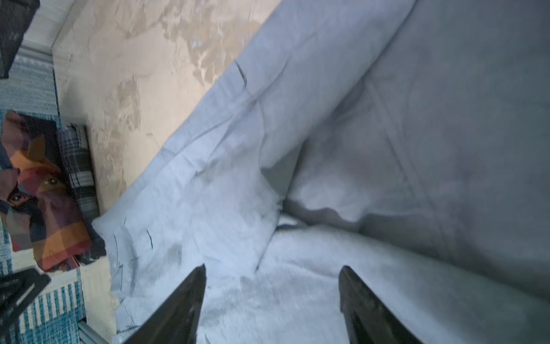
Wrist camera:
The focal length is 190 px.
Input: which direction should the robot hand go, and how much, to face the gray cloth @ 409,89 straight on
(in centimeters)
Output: 8.8 centimeters to the right and 7.5 centimeters up.
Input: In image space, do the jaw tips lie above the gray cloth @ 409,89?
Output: No.
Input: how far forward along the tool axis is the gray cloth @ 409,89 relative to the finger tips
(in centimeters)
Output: ~6.7 centimeters.
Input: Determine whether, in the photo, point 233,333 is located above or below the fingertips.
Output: Below.
